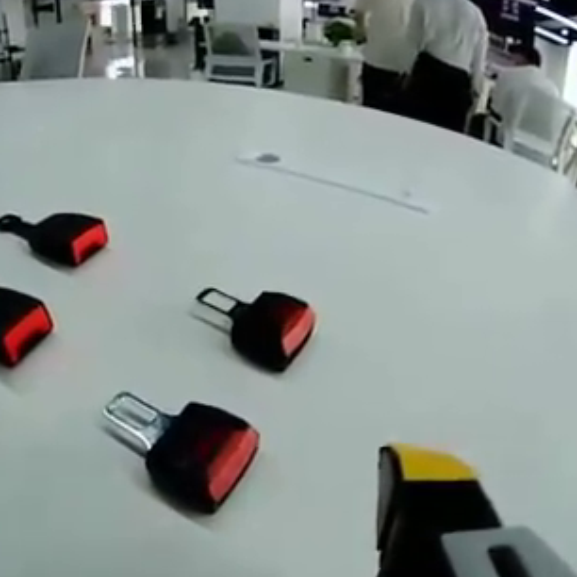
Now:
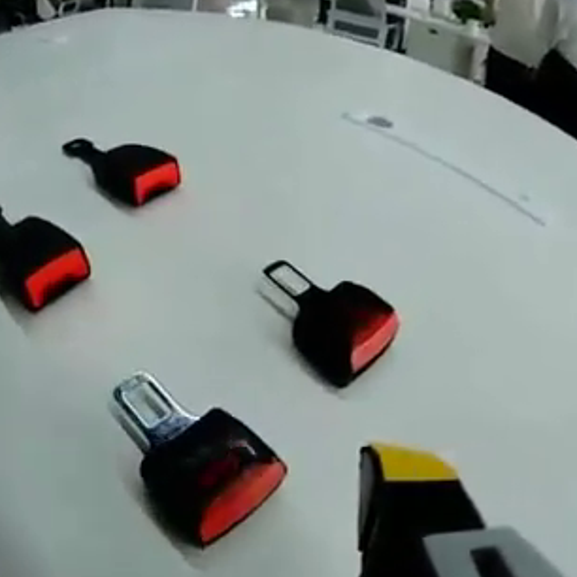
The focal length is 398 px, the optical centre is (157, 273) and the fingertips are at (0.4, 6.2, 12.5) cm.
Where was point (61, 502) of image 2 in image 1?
[81, 509]
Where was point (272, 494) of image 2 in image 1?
[255, 454]
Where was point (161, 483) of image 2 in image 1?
[164, 471]
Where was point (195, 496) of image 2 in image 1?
[195, 466]
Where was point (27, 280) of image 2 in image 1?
[2, 340]
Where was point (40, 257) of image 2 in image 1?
[8, 320]
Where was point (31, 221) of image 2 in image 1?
out of view
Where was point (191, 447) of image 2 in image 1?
[180, 432]
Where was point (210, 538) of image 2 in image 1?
[219, 499]
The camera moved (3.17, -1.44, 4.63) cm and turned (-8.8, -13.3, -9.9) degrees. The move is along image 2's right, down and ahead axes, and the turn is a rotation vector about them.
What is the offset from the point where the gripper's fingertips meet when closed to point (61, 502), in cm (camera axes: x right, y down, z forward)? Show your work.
In image 1: (81, 509)
Lens distortion: large, but it mostly cancels out here
Corrected for the turn = (81, 509) rotated by (8.8, 13.3, 9.9) degrees = (145, 421)
Disparity in x = 145 - 61 = 84 px
Pixels from centre = 145 - 157 = -12 px
Depth = (focal length × move right - pixels from centre × move ahead) / disparity = (398 × 3.17 - (-12) × 4.63) / 84 = (1261.66 - (-55.56)) / 84 = 1317.22 / 84 = 15.7 cm
Right of the camera ≈ -4.4 cm
Down from the camera ≈ 10.5 cm
Offset = (right, down, depth) - fingertips = (-4.4, 10.5, 15.7) - (0.4, 6.2, 12.5) = (-4.8, 4.3, 3.2) cm
Would the fingertips close on that exact spot? no
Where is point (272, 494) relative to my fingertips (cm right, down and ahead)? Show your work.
In image 1: (255, 454)
Lens distortion: too large to triangulate
Estimated depth ≈ 15.3 cm
Right of the camera ≈ 5.1 cm
Down from the camera ≈ 9.9 cm
Offset = (right, down, depth) - fingertips = (5.1, 9.9, 15.3) - (0.4, 6.2, 12.5) = (4.7, 3.7, 2.8) cm
Would the fingertips close on that exact spot? no
